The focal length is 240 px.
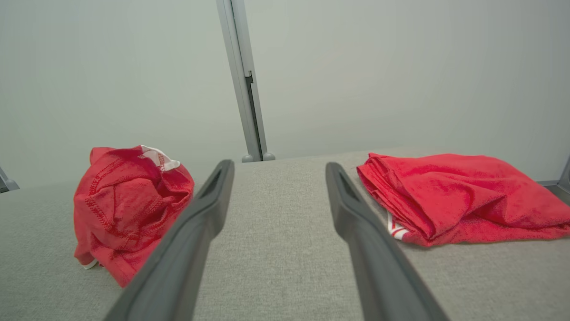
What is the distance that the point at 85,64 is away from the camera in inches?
25.05

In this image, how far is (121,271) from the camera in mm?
201

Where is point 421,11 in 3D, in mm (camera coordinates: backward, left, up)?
(-549, -333, 363)

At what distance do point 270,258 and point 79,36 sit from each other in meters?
0.798

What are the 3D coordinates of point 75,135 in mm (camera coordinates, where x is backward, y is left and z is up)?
(-743, 702, 85)

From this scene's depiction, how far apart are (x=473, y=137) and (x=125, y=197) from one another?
0.871 meters

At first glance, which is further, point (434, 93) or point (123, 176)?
point (434, 93)

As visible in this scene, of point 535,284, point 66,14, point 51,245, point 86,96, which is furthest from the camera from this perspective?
point 86,96

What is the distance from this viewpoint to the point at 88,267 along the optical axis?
0.820 ft

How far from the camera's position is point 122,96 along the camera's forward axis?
2.227 ft

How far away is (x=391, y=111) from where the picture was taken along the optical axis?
67.2 centimetres

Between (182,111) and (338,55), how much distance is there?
1.573 feet

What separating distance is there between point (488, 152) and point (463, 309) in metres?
0.736

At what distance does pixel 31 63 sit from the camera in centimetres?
63.6

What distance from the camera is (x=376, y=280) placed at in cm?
6.3

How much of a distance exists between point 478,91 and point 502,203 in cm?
55.2

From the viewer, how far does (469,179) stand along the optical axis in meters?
0.277

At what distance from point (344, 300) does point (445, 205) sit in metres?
0.143

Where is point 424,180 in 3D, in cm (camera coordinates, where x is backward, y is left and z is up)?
(-27.4, -16.4, -2.4)

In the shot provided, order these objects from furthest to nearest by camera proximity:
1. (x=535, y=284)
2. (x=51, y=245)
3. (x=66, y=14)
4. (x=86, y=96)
(x=86, y=96), (x=66, y=14), (x=51, y=245), (x=535, y=284)

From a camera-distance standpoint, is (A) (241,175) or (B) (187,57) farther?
(B) (187,57)

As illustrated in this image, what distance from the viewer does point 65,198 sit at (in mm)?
411

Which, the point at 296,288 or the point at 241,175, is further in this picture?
the point at 241,175
